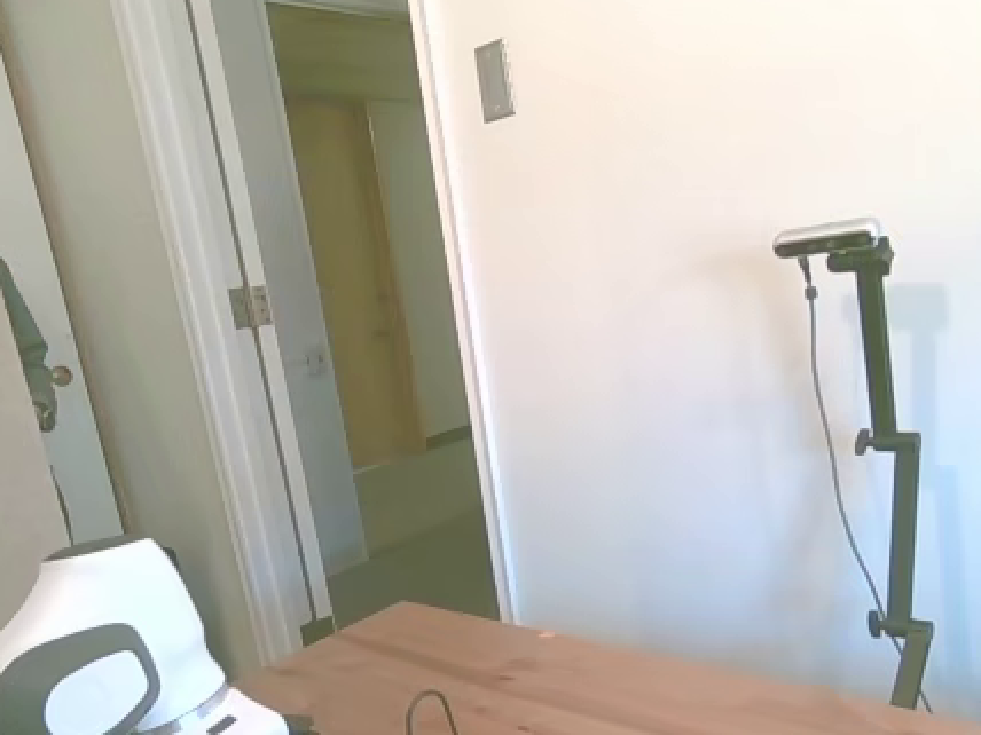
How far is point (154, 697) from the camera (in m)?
0.597
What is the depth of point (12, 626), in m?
0.573
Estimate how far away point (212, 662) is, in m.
0.668
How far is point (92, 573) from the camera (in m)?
0.598
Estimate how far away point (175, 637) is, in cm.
63.2
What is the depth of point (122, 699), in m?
0.574
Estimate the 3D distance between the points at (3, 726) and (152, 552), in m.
0.150
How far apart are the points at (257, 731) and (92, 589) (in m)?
0.147
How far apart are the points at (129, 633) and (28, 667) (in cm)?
6.4
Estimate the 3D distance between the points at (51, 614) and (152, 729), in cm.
11.0
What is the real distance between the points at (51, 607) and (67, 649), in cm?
3.9
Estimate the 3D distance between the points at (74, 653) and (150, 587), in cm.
7.9
